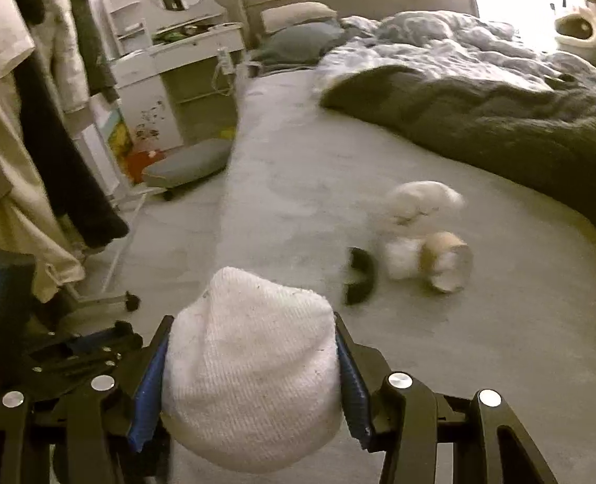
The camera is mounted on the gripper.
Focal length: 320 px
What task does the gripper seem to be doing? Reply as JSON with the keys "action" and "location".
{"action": "holding a bunched-up piece of white fabric", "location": "over the edge of a bed"}
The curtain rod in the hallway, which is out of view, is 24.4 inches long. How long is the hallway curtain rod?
24.4 inches
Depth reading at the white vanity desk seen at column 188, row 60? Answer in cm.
around 139.1 centimeters
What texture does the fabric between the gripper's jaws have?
It has a fine ribbed knit texture.
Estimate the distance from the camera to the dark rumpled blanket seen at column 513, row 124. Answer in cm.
around 32.4 centimeters
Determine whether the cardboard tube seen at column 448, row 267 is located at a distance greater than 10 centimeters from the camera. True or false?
true
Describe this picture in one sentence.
A gripper works beside a bed in a bedroom, with a few small items lying on the sheet, clothes hanging on the left and a white desk in the background.
